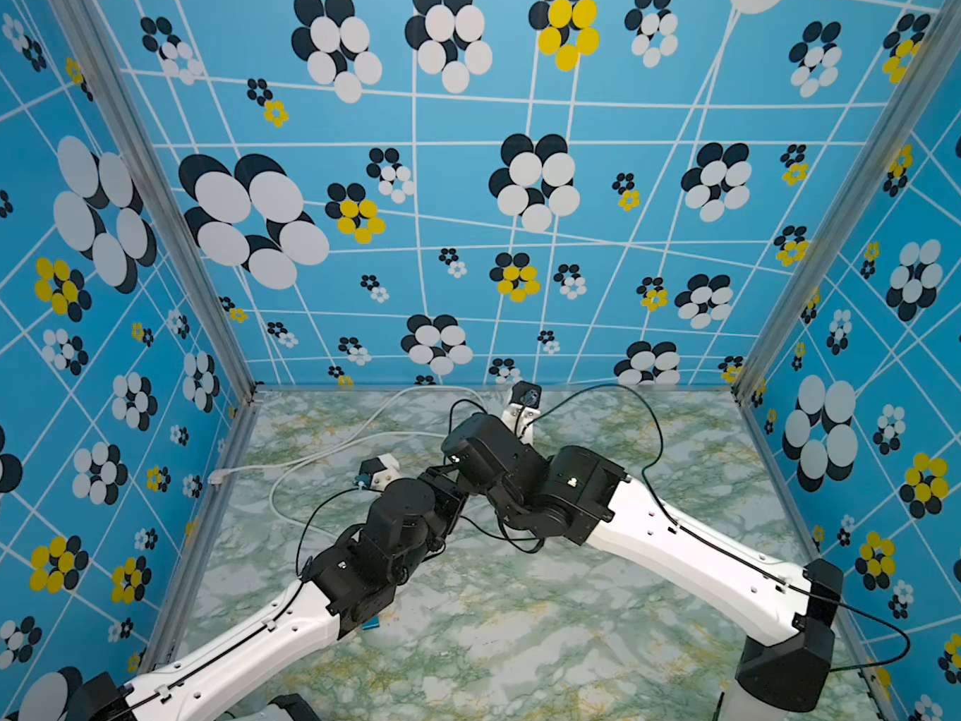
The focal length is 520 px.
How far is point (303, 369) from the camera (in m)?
1.24
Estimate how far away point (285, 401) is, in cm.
120.7
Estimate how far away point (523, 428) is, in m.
0.61
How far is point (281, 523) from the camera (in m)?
1.00
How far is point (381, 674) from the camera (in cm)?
82.9
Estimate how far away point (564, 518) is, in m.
0.47
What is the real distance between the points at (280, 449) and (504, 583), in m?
0.56
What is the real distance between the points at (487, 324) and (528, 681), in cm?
71.2
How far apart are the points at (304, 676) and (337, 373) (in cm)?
68.1
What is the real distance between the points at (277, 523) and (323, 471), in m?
0.14
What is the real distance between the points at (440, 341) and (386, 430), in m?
0.24
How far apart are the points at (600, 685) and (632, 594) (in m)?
0.17
